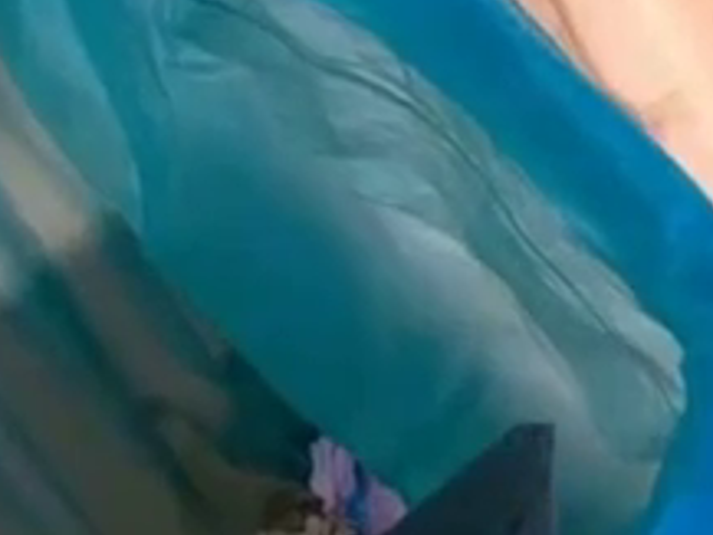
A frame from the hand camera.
how far away is the point at (540,451) from the camera in this shot about 9.7 centimeters
Taking depth into account, what's the distance between the point at (688,57) and the point at (698,152)? about 5.7 centimeters
What distance separates the point at (688,4) from the camera? about 54.6 centimeters
